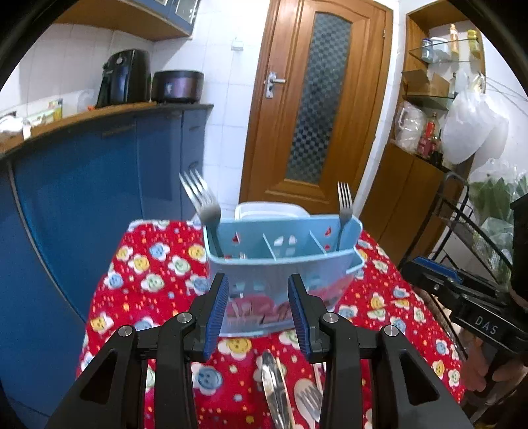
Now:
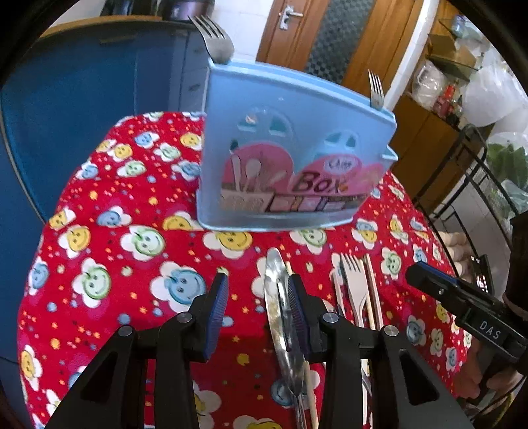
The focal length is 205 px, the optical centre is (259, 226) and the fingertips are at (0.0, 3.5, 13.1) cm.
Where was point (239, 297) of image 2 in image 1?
[245, 382]
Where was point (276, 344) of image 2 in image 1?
[270, 409]
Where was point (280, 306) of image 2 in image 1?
[274, 386]
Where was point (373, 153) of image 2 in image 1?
[339, 270]
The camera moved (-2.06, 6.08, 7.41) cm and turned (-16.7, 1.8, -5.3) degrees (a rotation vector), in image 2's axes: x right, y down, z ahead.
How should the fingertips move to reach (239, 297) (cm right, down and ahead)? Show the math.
Match in image 1: (245, 382)
Lens distortion: too large to triangulate
Estimated depth ≈ 14.2 cm
Right of the camera ≈ -1.5 cm
Down from the camera ≈ 5.2 cm
From the fingertips = (right, down, depth) - fingertips = (-1.5, 5.2, 14.2) - (0.0, 3.5, 13.1) = (-1.5, 1.7, 1.1) cm
Between the fingers? no
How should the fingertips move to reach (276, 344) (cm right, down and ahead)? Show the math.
Match in image 1: (270, 409)
Lens distortion: too large to triangulate
Estimated depth ≈ 12.5 cm
Right of the camera ≈ 1.1 cm
Down from the camera ≈ 8.2 cm
From the fingertips = (right, down, depth) - fingertips = (1.1, 8.2, 12.5) - (0.0, 3.5, 13.1) = (1.1, 4.7, -0.6) cm
Between the fingers? no
